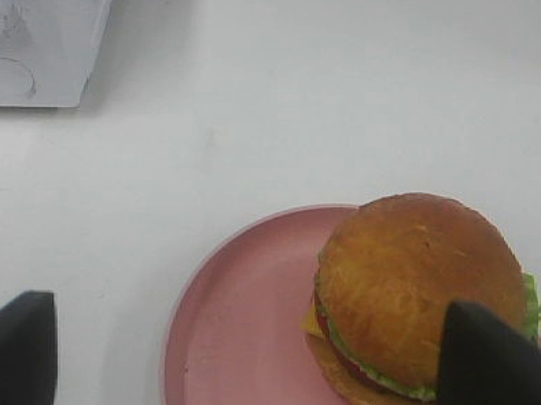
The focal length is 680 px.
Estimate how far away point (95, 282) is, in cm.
42.1
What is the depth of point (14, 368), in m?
0.095
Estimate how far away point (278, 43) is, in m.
0.580
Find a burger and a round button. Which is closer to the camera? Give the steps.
Burger: at (409, 253), depth ≈ 32.4 cm
Round button: at (6, 74), depth ≈ 48.5 cm
Depths: 32.4 < 48.5
Closer: burger
